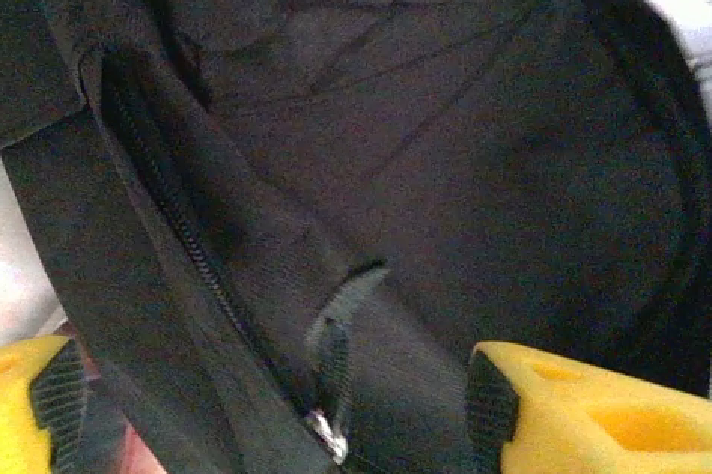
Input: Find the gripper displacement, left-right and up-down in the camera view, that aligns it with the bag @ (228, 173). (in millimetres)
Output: left: 12 mm; up: 2 mm
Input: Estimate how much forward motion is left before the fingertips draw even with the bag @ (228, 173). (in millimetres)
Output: ~63 mm
